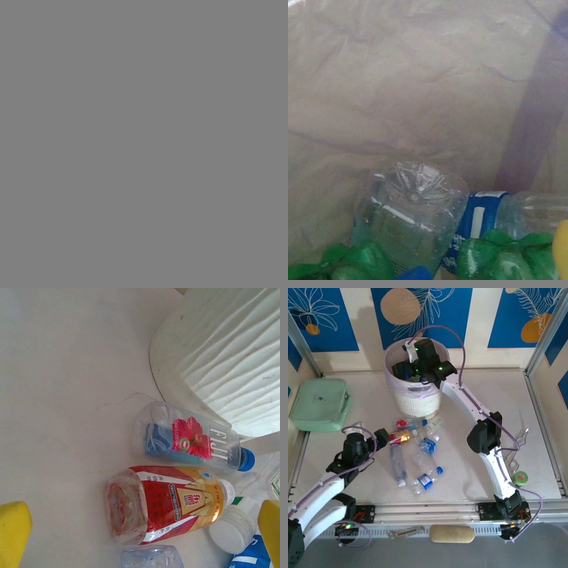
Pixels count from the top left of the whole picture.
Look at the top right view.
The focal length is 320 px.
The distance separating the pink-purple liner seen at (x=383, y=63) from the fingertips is 7.4 centimetres.
